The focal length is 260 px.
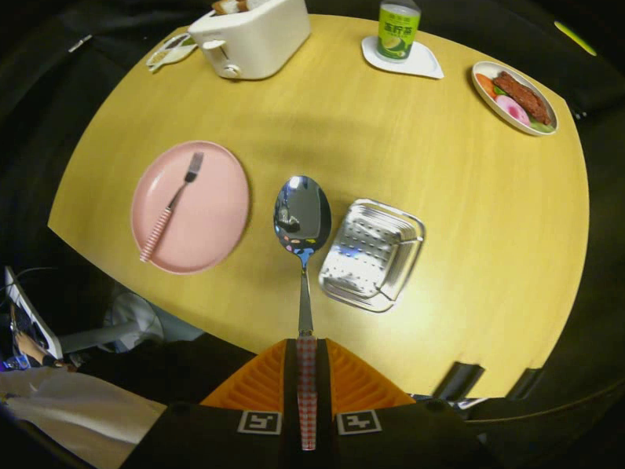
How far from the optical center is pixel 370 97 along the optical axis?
34.4 cm

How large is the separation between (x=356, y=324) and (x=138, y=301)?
1327 mm

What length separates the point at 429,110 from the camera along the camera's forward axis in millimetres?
331

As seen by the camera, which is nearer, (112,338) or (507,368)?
(507,368)

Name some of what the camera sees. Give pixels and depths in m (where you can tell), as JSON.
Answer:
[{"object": "fork", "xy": [168, 211], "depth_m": 0.334}, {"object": "metal cutlery holder", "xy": [372, 254], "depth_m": 0.305}, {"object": "spoon", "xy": [303, 222]}, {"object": "small dish", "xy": [171, 52]}, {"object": "green-labelled bottle", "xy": [398, 23]}, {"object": "pink plate", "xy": [209, 210], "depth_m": 0.338}]

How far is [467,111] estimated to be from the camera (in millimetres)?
324

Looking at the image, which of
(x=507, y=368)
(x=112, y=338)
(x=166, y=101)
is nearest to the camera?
(x=507, y=368)

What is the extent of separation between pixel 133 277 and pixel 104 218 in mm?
152

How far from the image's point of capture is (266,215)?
1.092 ft

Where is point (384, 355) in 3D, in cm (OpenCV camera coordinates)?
(9.4, 18.0, 29.2)

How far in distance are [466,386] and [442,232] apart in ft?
0.86

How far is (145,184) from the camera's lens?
33.7 cm

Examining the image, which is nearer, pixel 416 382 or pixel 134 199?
pixel 416 382

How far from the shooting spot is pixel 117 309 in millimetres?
1138

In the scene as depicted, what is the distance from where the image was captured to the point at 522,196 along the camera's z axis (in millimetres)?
296

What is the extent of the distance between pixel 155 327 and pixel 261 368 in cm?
138.1

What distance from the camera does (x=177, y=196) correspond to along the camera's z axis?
1.126 ft

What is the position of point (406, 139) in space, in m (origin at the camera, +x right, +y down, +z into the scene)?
(0.133, -0.157, 0.328)
